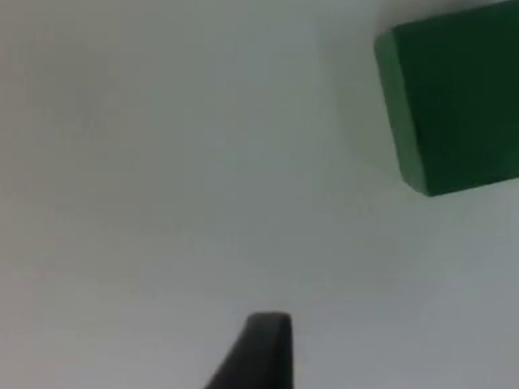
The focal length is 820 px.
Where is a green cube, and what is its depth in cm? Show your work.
Pixel: (486, 88)
Edge pixels: (468, 11), (505, 178)
Size in pixels = √((505 - 468)² + (178 - 11)²) = 171 px
Real size ≈ 4.8 cm
Distance = focal length × real size / size in pixels = 820 × 4.8 / 171 = 23.0 cm
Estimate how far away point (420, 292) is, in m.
0.276
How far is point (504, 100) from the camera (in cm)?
22.9
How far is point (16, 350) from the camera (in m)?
0.271
